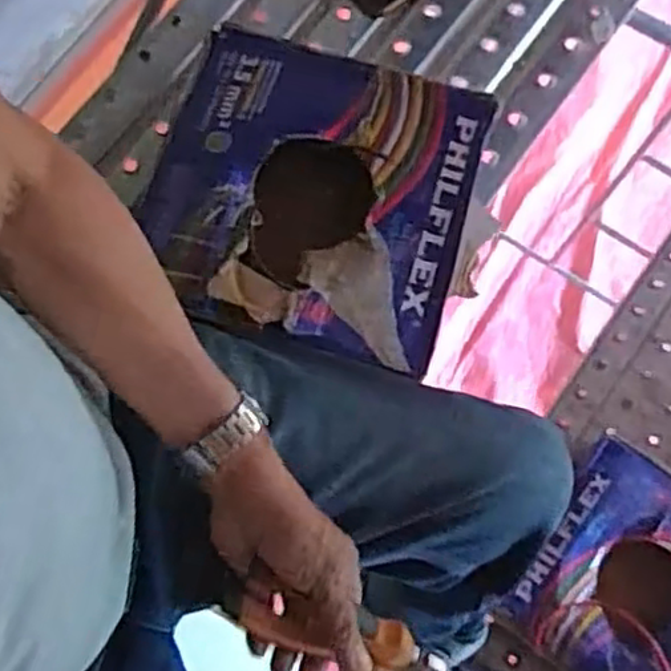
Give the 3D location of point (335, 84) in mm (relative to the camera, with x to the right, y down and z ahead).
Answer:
(-1, -219, 741)

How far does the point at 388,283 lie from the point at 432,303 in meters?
0.040

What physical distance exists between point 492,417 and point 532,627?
0.479 meters

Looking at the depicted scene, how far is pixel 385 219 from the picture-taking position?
0.707 metres

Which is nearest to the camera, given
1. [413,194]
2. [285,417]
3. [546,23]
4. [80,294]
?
[80,294]

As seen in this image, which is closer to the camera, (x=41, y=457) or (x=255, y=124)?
(x=41, y=457)

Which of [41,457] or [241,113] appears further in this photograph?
[241,113]

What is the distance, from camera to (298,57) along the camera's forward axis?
2.476 feet

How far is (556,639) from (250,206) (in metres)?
0.659

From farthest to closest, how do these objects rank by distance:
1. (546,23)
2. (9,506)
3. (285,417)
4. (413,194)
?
(546,23), (413,194), (285,417), (9,506)

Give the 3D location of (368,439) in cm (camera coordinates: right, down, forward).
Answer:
(2.4, 7.6, 63.6)

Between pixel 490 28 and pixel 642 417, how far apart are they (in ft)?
1.962

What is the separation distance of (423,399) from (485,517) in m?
0.098

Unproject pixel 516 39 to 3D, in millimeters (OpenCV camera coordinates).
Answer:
(177, -293, 852)

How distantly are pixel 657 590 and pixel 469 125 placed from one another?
71.0 cm

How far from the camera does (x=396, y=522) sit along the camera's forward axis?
644mm

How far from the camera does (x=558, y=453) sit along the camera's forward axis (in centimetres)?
69.8

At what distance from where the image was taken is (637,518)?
1.081m

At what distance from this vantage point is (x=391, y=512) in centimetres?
64.2

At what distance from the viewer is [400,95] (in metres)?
0.735

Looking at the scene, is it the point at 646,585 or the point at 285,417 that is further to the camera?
the point at 646,585

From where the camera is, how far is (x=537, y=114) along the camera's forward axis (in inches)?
33.17

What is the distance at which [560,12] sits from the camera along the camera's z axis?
866 millimetres
